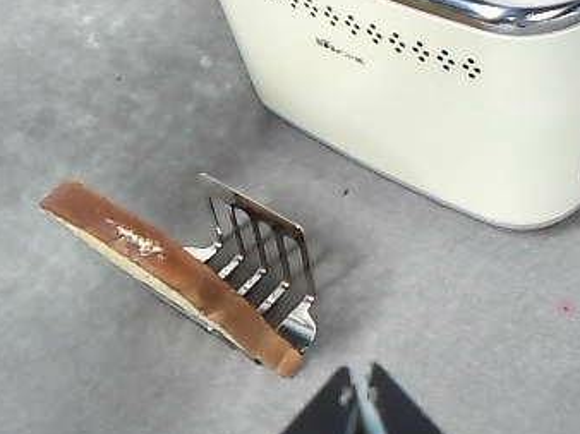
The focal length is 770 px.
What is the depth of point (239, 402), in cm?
44.2
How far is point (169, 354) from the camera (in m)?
0.464
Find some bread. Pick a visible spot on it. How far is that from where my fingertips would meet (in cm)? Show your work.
Where the fingertips would meet: pixel (366, 421), depth ≈ 12.3 cm
Bread: pixel (112, 230), depth ≈ 33.5 cm
Forward = object depth - fingertip depth = 33.5 - 12.3 = 21.2 cm
Right of the fingertips ≈ -10.8 cm
Down from the fingertips ≈ -3.2 cm
Straight-line distance = sqrt(forward^2 + right^2 + down^2) = sqrt(21.2^2 + (-10.8)^2 + (-3.2)^2) = 24.0 cm
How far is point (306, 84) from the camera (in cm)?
46.2
